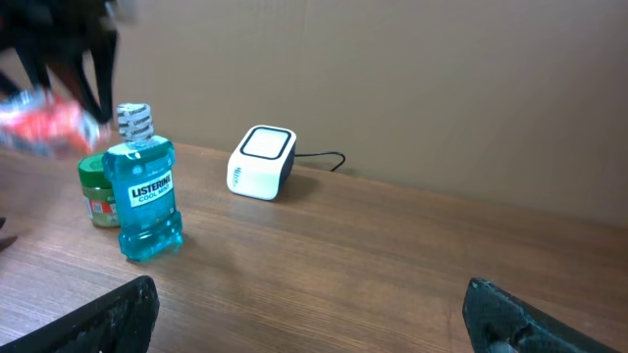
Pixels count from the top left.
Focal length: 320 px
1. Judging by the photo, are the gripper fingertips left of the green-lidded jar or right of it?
right
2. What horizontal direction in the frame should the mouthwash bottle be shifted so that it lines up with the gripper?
right
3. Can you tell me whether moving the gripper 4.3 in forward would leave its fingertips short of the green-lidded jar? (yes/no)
yes
